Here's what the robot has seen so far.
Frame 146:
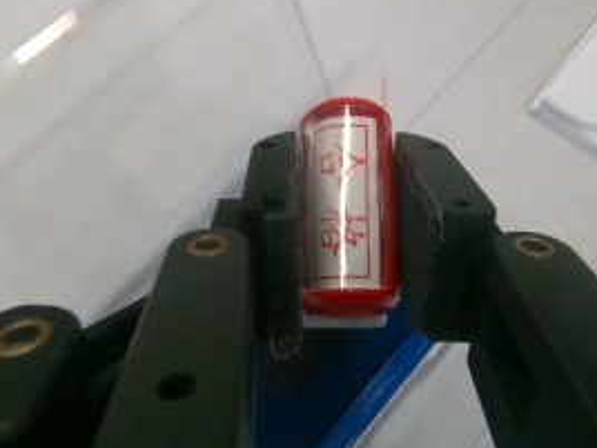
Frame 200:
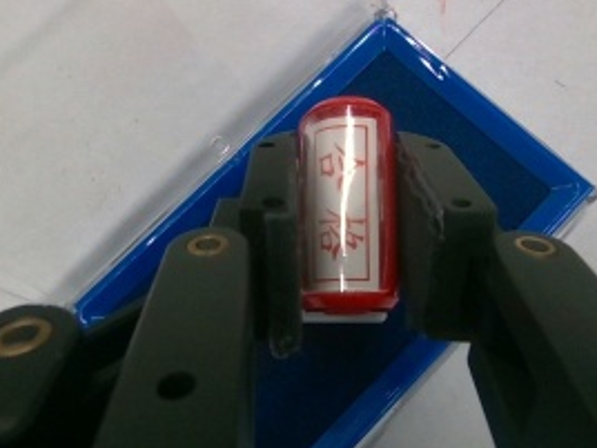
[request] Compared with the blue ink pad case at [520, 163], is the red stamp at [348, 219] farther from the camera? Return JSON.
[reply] {"answer": false}
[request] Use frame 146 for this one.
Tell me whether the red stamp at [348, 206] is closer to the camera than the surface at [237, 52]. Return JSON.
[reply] {"answer": true}
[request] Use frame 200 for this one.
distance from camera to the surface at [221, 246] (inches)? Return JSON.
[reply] {"answer_in": 3.2}
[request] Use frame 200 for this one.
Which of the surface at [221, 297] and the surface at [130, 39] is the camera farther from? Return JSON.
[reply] {"answer": "surface at [130, 39]"}
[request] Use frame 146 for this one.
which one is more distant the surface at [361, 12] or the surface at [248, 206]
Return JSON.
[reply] {"answer": "surface at [361, 12]"}
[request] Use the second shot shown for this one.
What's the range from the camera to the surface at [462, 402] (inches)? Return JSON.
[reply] {"answer_in": 5.5}
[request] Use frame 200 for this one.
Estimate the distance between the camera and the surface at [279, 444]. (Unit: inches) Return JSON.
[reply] {"answer_in": 5.1}
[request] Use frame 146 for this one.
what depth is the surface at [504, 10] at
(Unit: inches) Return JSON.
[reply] {"answer_in": 8.7}
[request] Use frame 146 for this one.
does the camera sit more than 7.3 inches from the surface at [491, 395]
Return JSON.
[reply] {"answer": false}
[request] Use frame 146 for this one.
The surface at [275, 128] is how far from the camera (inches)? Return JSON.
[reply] {"answer_in": 8.1}
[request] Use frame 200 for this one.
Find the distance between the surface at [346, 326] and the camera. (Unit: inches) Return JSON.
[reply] {"answer_in": 5.3}
